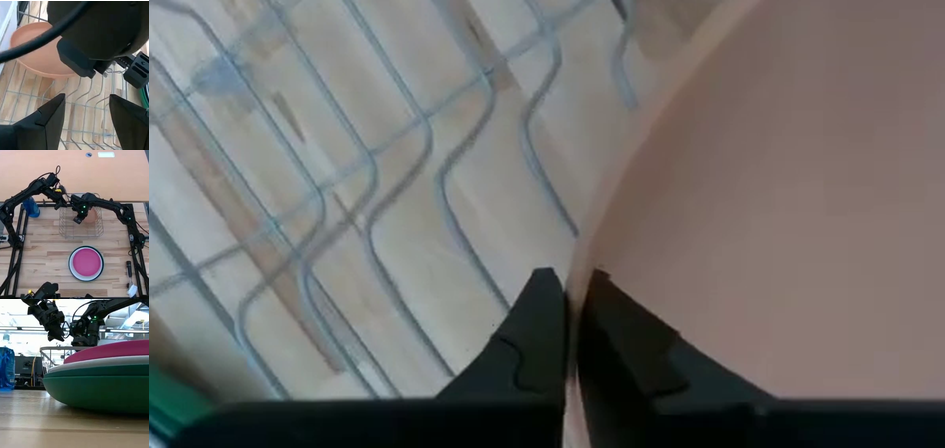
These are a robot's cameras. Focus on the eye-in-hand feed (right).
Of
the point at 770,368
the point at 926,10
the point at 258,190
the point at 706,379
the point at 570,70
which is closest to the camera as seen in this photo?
the point at 706,379

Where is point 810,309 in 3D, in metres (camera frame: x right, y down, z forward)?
(0.071, 0.023, 0.142)

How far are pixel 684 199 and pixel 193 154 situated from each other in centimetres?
21.7

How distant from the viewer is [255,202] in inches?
8.73

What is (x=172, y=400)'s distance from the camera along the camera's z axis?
226 millimetres

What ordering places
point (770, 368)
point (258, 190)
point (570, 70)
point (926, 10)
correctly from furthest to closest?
point (258, 190)
point (570, 70)
point (770, 368)
point (926, 10)

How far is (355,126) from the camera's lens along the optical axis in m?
0.204

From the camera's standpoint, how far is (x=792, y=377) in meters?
0.145

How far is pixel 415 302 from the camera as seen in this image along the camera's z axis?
0.736 ft

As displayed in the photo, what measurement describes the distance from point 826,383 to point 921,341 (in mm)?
30

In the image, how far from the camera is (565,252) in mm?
207

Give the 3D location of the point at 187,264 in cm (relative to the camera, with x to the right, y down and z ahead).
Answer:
(-17.3, 2.0, 23.8)

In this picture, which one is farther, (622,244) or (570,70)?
(570,70)

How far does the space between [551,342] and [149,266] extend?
0.259 m

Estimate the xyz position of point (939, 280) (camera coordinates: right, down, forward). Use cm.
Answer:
(10.7, 1.5, 14.4)

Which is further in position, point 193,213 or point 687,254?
point 193,213

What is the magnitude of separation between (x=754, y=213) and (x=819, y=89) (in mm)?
32

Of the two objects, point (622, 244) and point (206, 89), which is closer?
point (622, 244)

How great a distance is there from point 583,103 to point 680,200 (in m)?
0.084

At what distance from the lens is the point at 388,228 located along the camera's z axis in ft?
0.708

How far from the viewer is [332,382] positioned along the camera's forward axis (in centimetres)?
24.5

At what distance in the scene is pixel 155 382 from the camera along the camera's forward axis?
0.755 ft

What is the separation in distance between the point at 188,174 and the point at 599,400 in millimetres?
225
